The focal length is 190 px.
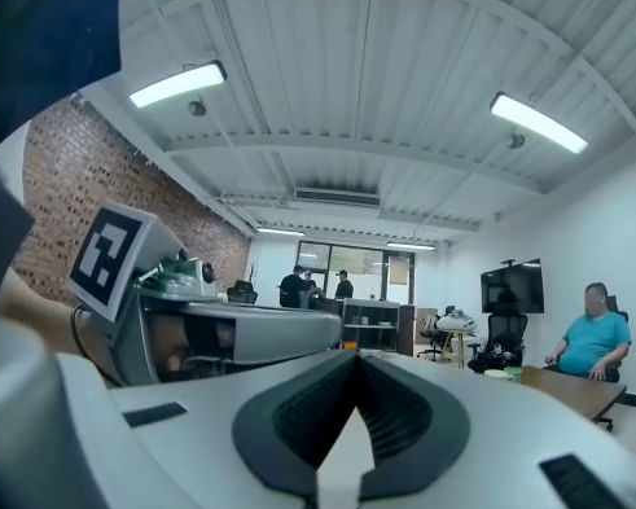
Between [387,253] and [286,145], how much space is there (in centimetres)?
296.2

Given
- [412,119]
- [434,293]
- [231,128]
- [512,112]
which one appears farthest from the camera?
[434,293]

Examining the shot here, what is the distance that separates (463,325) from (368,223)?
2.63 meters

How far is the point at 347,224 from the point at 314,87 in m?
2.81

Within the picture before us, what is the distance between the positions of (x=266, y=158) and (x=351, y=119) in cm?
136.1

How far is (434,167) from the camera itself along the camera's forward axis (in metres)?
2.03

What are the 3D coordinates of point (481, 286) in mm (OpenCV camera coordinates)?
(2947, 628, 2780)

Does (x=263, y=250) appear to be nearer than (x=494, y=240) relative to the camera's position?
No

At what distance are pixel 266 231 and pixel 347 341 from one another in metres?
3.29

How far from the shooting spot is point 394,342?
89.78 inches

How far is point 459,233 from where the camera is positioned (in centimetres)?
358.0

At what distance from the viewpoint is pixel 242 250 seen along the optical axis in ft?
16.41

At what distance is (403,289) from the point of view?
3.89 m

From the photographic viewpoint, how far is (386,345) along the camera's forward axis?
2.29 meters

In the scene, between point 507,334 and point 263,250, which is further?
point 263,250

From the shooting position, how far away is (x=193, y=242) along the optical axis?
356.8 centimetres

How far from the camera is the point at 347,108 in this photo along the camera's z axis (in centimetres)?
169.9

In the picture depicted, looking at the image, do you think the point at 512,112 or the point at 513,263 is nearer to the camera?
the point at 512,112

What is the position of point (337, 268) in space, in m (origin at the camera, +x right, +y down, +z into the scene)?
(0.413, 0.309, 4.201)

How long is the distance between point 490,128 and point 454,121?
0.44 metres

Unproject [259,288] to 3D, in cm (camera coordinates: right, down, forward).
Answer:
(-136.1, 77.6, 454.2)

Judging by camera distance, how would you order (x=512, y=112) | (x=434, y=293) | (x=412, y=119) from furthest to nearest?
1. (x=434, y=293)
2. (x=412, y=119)
3. (x=512, y=112)

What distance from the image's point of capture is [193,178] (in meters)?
3.27
